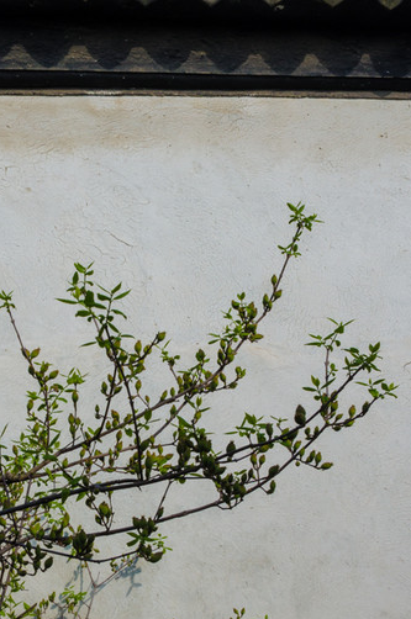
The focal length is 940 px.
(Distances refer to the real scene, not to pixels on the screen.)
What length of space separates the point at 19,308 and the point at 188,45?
1174mm

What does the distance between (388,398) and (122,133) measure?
1406mm

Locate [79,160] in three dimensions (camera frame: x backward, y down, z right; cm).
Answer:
(-349, -56, -47)

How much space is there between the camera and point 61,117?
11.4ft

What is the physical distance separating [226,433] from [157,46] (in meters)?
1.46

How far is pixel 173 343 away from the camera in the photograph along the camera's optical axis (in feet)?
11.5

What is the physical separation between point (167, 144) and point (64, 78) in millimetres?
456

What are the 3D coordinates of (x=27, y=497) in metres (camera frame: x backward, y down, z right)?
(-2.81, 0.56, -0.54)

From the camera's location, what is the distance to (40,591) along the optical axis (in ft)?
11.0

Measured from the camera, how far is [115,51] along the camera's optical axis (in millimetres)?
3474

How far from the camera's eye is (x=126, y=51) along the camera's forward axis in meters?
3.48

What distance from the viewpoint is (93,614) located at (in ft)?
11.1

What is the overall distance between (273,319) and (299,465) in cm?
55

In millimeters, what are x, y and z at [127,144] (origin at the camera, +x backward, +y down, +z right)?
(-3509, -622, -295)

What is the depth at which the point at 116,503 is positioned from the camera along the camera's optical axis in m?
3.39

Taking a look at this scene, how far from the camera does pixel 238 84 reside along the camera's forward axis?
3.57 meters

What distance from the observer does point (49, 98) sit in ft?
11.5

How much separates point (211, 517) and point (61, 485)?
573 millimetres
